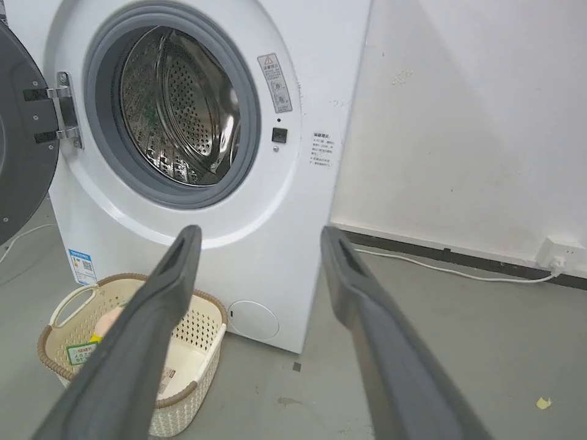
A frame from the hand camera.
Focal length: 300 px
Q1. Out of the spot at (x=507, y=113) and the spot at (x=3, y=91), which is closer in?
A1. Should be the spot at (x=3, y=91).

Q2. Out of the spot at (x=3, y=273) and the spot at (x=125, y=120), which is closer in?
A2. Should be the spot at (x=125, y=120).

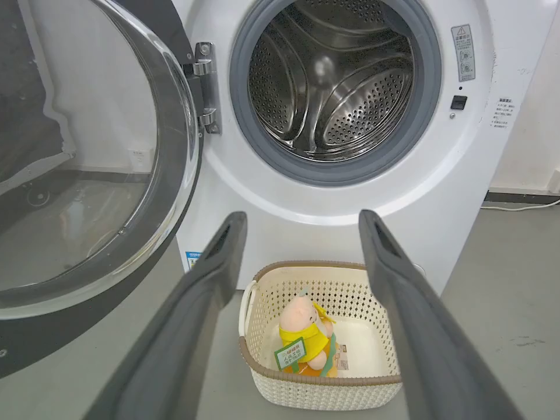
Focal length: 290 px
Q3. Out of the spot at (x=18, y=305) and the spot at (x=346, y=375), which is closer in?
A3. Should be the spot at (x=18, y=305).

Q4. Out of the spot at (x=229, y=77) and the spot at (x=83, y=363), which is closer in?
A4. Should be the spot at (x=229, y=77).

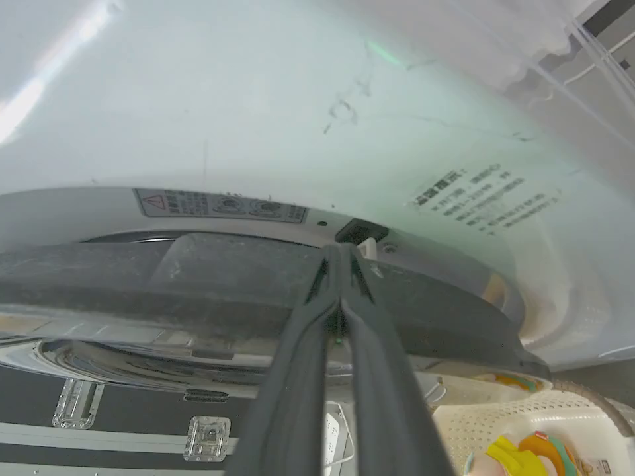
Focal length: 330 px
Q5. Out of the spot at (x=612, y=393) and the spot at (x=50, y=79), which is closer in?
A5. Should be the spot at (x=50, y=79).

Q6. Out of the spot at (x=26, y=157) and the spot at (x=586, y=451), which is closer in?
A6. Should be the spot at (x=26, y=157).

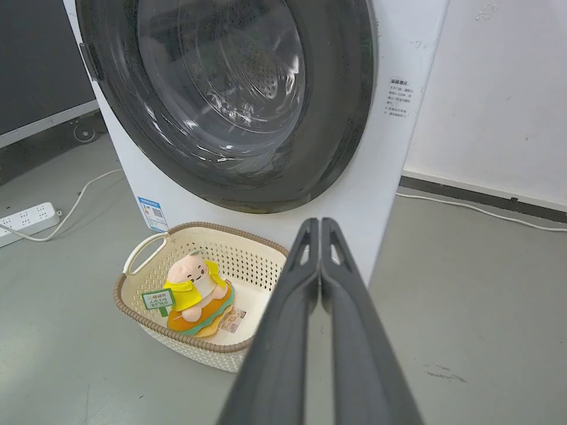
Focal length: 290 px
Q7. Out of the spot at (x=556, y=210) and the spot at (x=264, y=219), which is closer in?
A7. Should be the spot at (x=264, y=219).

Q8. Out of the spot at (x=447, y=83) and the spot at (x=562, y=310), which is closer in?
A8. Should be the spot at (x=562, y=310).

